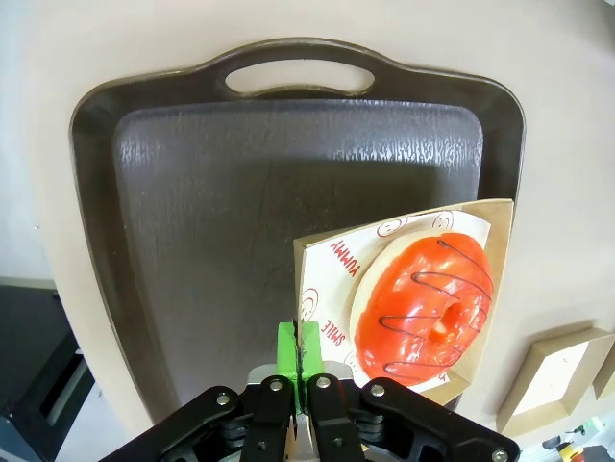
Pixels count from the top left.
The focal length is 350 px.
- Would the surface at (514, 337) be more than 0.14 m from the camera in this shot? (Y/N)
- Y
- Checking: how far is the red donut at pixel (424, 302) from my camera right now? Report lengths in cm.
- 16.1 cm
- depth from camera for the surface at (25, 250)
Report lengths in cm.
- 108.5 cm
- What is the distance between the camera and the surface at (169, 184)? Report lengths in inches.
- 8.4 in
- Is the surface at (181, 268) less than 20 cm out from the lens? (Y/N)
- N
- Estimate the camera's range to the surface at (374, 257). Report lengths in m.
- 0.166 m
